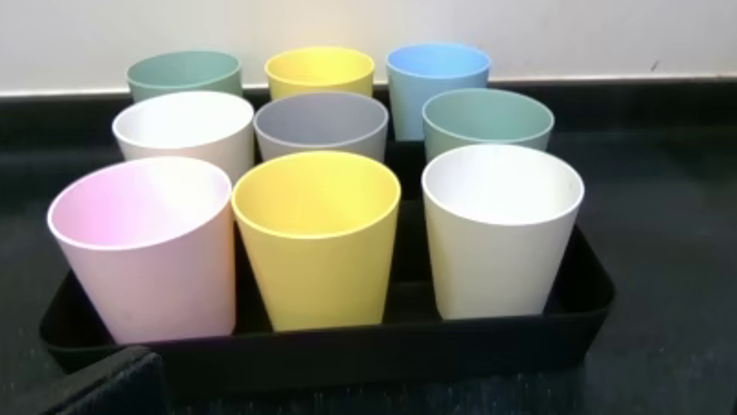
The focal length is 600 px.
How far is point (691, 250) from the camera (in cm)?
40.4
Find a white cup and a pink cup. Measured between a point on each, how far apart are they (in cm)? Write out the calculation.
White cup: pixel (500, 191), depth ≈ 33.2 cm
Pink cup: pixel (142, 219), depth ≈ 30.4 cm
Difference across the image ≈ 18.7 cm
Depth difference = 33.2 − 30.4 = 2.8 cm
Straight-line distance = √(difference across the image² + depth difference²) = √(18.7² + 2.8²) = 18.9 cm
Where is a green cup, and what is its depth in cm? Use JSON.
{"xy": [469, 114], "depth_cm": 40.2}
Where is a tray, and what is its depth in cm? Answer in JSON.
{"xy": [419, 347], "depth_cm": 28.3}
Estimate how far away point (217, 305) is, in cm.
28.4
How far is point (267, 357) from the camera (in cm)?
27.4
